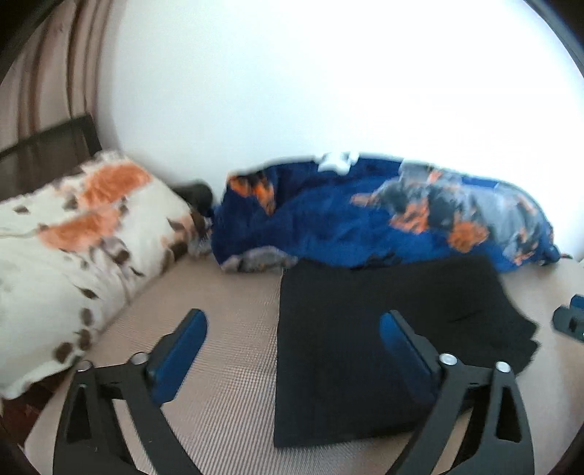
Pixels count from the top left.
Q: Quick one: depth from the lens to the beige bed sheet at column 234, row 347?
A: 21.8 cm
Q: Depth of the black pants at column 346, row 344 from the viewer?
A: 19.5 cm
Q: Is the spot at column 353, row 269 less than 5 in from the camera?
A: no
